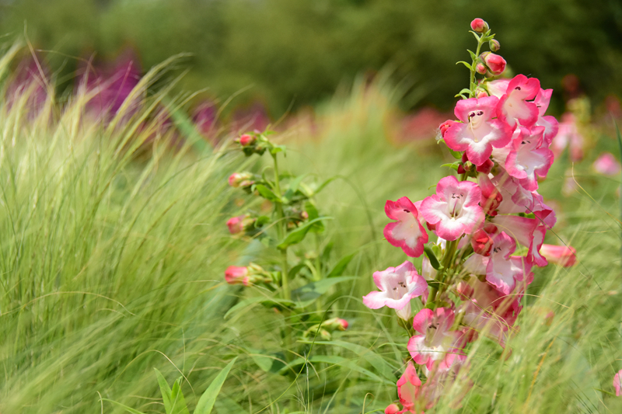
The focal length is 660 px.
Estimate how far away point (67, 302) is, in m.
0.47
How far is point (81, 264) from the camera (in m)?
0.49
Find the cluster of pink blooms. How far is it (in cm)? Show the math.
Pixel: (472, 234)
Endpoints: (413, 411), (525, 78)
Size in pixels = sqrt((525 - 413)**2 + (411 - 78)**2) = 351 px
Actual size ~ 20.7 cm
Distance = focal length * actual size / size in pixels = 660 * 20.7 / 351 = 38.9 cm
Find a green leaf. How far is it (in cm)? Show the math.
Pixel: (340, 363)
Endpoints: (294, 360), (394, 381)
Size in pixels = sqrt((394 - 294)**2 + (381 - 360)**2) = 102 px
Actual size ~ 6.6 cm
Distance = focal length * actual size / size in pixels = 660 * 6.6 / 102 = 42.7 cm
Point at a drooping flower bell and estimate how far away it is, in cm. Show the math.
Pixel: (477, 129)
Endpoints: (475, 164), (480, 98)
Size in pixels = sqrt((480 - 475)**2 + (164 - 98)**2) = 66 px
Actual size ~ 3.8 cm
Distance = focal length * actual size / size in pixels = 660 * 3.8 / 66 = 38.0 cm
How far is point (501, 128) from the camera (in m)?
0.38
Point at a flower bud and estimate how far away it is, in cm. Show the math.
Pixel: (559, 255)
Endpoints: (539, 249), (576, 259)
Size in pixels = sqrt((576 - 539)**2 + (259 - 249)**2) = 38 px
Actual size ~ 2.7 cm
Distance = focal length * actual size / size in pixels = 660 * 2.7 / 38 = 46.9 cm
